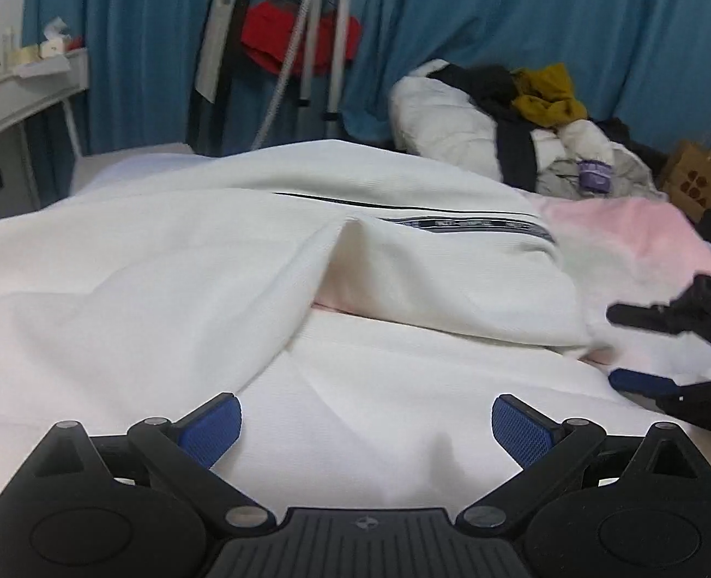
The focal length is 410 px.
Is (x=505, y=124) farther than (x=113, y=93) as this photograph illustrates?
No

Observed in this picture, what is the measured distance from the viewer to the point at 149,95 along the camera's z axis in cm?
133.5

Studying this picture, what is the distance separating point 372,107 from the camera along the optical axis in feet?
4.55

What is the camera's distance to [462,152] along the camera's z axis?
94.3cm

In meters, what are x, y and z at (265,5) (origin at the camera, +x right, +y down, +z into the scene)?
(-0.296, -0.918, 1.074)

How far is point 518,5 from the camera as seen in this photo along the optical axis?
1.12m

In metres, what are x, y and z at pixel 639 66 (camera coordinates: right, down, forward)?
(1.116, -0.897, 1.158)

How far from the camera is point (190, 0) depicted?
1.12 metres

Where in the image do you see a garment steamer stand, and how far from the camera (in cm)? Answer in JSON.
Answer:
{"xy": [341, 39], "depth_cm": 104.8}

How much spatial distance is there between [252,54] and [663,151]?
1707mm

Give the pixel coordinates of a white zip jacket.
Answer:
[187,269]

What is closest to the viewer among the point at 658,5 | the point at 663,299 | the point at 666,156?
the point at 663,299

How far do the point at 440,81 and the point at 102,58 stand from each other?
4.286ft

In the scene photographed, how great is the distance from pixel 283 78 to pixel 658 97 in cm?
147.8

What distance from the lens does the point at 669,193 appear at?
1.25 m

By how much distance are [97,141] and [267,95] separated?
0.80 m

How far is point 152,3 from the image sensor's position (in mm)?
1112

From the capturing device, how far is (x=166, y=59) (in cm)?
125.4

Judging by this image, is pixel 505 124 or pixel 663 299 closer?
pixel 663 299
